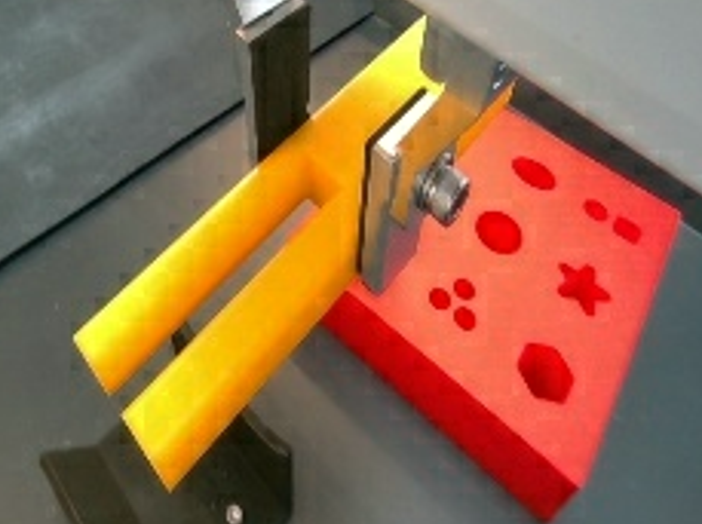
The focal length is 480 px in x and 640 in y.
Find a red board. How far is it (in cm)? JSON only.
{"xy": [513, 329], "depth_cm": 33.0}
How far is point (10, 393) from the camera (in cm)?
35.7
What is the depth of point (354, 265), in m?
0.142
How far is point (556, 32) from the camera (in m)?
0.063
